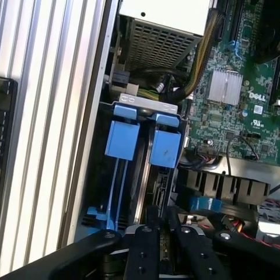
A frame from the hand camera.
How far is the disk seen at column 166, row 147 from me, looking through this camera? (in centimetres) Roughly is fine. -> Close to 18 centimetres.
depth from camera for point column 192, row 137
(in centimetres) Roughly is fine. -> 32 centimetres, roughly.
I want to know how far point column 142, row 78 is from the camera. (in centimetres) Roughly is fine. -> It's 31 centimetres away.
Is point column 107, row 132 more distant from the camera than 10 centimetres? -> Yes.
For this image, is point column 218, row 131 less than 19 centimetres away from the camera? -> No.
